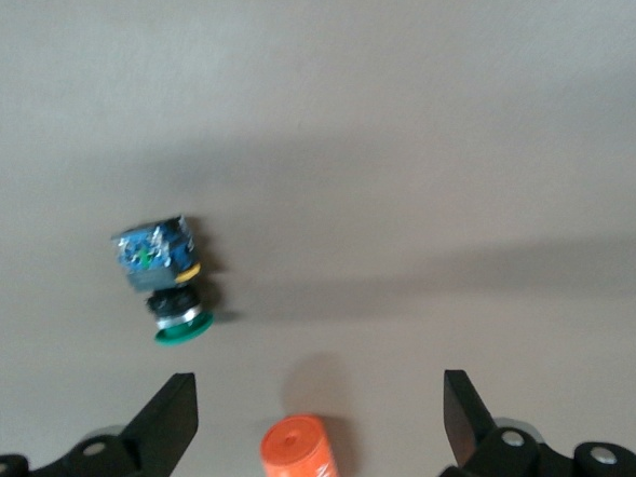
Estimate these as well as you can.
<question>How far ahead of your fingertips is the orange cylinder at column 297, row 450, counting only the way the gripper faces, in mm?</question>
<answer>113 mm along the approach axis.</answer>
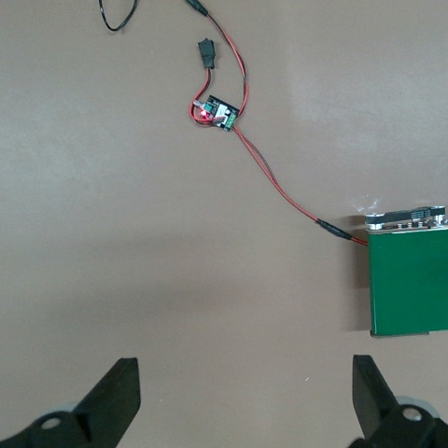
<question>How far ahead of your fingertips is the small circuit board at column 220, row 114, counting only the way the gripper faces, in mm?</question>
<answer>379 mm along the approach axis.</answer>
